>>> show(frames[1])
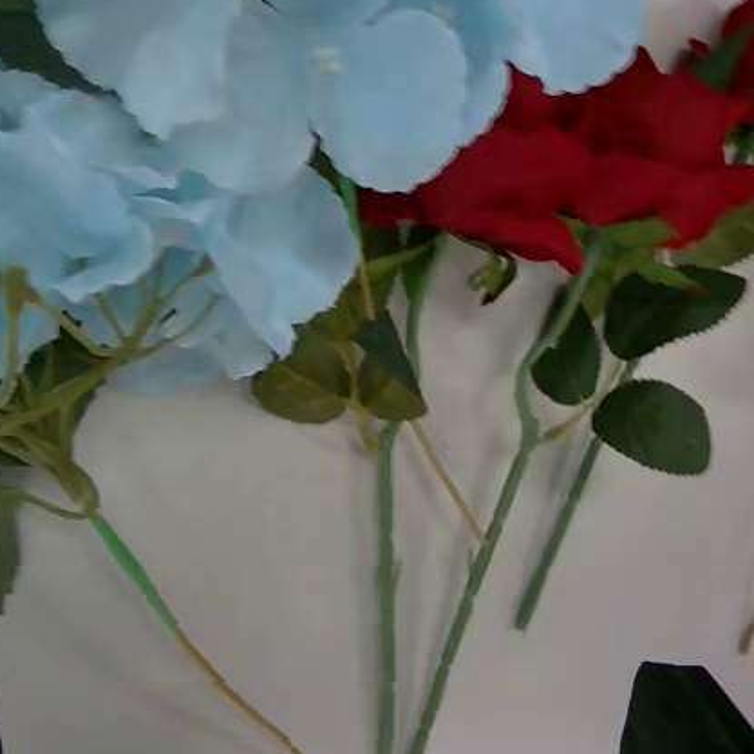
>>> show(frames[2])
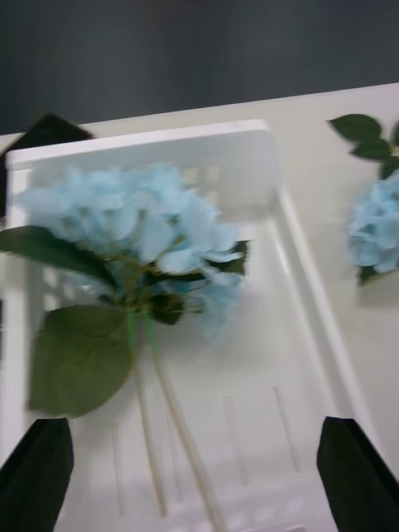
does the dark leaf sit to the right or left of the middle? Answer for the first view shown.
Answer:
Right.
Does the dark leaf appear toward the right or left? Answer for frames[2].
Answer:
Left.
